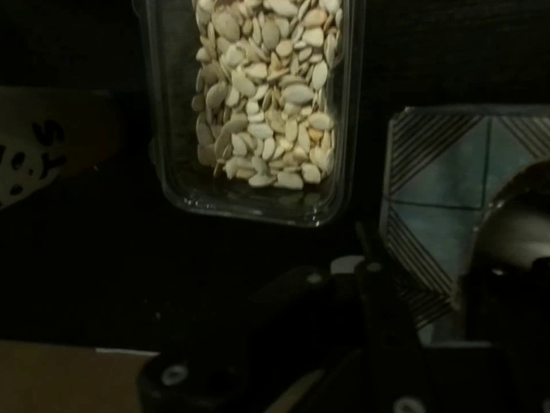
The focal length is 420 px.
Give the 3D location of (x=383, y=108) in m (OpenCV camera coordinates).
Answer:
(0.081, -0.073, 0.309)

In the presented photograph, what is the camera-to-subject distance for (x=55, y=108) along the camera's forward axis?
301mm

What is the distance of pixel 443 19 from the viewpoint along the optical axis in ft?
0.916

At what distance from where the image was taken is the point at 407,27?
0.287m

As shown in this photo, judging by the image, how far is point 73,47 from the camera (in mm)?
366

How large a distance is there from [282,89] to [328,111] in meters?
0.038

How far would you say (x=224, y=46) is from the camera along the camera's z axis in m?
0.292

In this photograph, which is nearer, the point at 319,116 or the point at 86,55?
the point at 319,116

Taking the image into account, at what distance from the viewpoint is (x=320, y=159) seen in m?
0.299

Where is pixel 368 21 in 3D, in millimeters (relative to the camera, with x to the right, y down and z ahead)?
(66, -130, 293)

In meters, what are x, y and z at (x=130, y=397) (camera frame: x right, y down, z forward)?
(-0.026, 0.035, 0.079)

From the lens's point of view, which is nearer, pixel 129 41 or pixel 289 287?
pixel 289 287

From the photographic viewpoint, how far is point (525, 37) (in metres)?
0.268

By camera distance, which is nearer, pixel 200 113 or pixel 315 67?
pixel 315 67

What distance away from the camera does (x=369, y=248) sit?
0.142 meters

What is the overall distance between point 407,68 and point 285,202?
0.129m

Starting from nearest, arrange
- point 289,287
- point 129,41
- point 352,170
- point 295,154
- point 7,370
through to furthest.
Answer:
1. point 289,287
2. point 352,170
3. point 295,154
4. point 129,41
5. point 7,370

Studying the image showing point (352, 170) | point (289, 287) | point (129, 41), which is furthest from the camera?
point (129, 41)

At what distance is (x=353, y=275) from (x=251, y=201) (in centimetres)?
18.7

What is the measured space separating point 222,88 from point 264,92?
0.100 feet

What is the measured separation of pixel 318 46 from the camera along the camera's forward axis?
275mm

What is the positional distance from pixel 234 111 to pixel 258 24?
0.061 m

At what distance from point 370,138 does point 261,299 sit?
0.765ft
